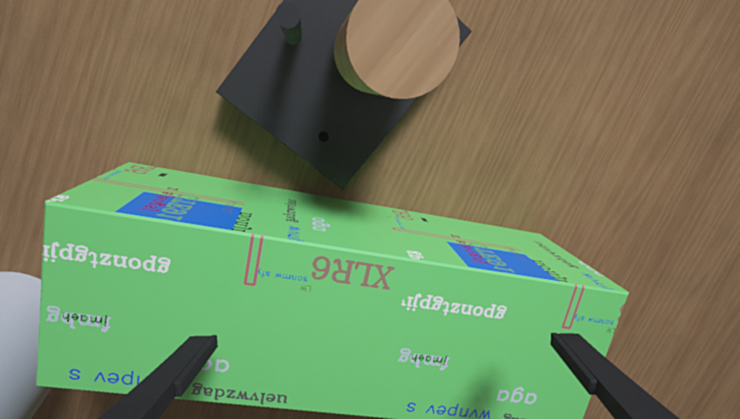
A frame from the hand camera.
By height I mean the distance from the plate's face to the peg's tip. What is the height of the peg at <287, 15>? 6.5 cm
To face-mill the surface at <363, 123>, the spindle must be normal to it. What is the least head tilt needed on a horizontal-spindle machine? 90°
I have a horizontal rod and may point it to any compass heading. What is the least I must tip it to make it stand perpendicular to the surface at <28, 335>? 3°
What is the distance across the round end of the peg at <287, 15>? 0.7 cm
